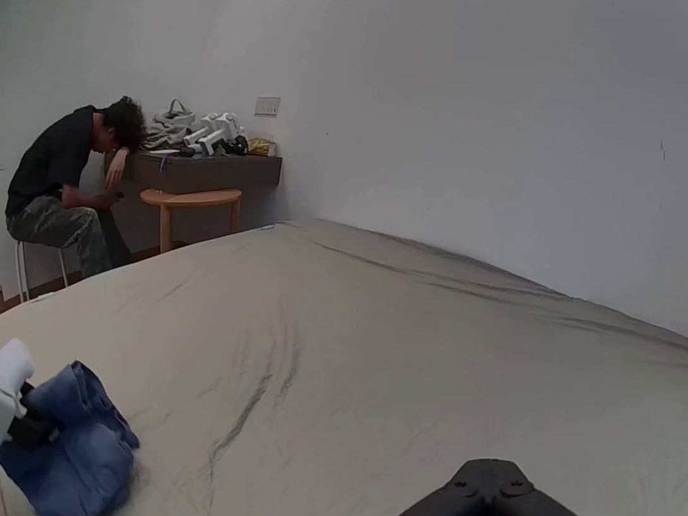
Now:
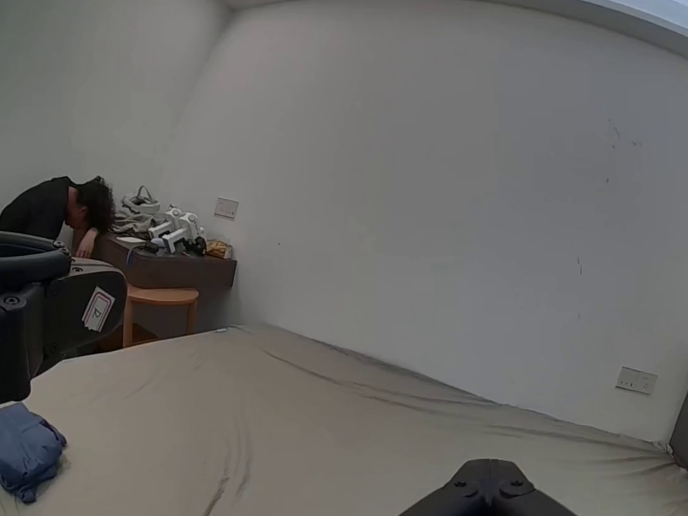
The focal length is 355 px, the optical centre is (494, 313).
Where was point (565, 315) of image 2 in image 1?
[647, 203]
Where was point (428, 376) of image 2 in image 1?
[494, 266]
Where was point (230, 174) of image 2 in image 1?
[270, 71]
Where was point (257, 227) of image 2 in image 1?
[302, 120]
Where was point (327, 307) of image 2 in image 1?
[383, 195]
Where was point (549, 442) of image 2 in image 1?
[628, 340]
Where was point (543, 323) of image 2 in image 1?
[622, 211]
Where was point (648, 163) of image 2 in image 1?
out of view
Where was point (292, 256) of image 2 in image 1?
[342, 144]
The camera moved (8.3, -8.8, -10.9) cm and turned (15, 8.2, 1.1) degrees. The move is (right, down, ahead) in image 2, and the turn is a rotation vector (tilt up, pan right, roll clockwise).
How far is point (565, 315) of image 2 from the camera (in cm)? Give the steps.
Match in image 1: (647, 203)
Lens distortion: too large to triangulate
Estimated depth ~ 145.6 cm
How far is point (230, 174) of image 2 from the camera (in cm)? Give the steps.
Match in image 1: (270, 71)
Lens distortion: too large to triangulate
Estimated depth ~ 147.7 cm
